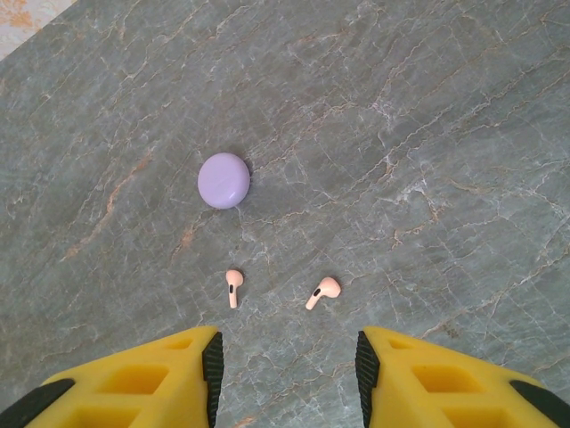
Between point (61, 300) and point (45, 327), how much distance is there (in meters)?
0.040

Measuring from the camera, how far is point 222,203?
301 mm

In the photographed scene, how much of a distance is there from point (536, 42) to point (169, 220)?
330 millimetres

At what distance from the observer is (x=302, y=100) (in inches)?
11.75

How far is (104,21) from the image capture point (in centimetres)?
41.3

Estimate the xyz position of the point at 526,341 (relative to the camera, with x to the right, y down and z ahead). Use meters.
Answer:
(0.152, 0.083, 0.219)

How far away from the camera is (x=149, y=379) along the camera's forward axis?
0.236 ft

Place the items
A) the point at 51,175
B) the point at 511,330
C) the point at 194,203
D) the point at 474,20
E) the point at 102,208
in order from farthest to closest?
the point at 51,175
the point at 102,208
the point at 194,203
the point at 474,20
the point at 511,330

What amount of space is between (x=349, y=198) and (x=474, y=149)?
0.309ft

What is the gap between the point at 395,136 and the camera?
0.264 m

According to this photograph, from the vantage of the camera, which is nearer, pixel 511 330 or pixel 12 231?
pixel 511 330

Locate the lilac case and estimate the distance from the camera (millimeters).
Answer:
[223,181], 298 millimeters

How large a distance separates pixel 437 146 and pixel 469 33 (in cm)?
8.5

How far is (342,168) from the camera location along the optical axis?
279 millimetres

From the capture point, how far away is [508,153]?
233 millimetres

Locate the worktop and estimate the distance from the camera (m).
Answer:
(419, 134), 0.258 m

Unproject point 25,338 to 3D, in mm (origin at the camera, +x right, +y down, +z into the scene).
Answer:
(-318, 153, 416)

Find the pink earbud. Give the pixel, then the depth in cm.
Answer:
(233, 286), 29.4 cm

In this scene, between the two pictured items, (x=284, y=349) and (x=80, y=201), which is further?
(x=80, y=201)

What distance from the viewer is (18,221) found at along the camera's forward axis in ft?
1.455
